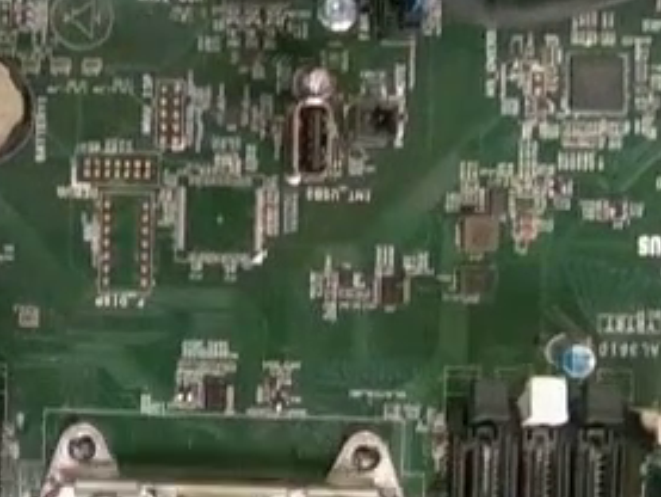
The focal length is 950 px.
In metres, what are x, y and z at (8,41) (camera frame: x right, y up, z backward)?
(-0.064, 0.041, -0.180)

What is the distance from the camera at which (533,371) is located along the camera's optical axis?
0.644 feet

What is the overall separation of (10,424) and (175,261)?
46mm

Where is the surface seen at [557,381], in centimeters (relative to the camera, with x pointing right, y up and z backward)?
(3.9, -2.3, -17.8)

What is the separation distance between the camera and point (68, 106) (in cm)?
18.2

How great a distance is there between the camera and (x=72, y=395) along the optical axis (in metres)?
0.18

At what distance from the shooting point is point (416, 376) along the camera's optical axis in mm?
193

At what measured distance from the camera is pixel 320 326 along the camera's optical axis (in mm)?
190

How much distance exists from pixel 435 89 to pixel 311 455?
0.08m

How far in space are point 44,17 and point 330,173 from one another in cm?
6.5

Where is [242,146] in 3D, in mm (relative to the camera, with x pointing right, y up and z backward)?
(-18, 20, -187)

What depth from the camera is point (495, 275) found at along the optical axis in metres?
0.20

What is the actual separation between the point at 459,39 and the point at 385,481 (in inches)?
3.47

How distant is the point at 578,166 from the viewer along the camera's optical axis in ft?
0.65

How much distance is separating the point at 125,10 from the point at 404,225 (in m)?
0.07

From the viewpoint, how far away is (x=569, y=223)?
197 millimetres

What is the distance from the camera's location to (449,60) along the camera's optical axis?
0.19 m

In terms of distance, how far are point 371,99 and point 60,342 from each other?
7.8 centimetres
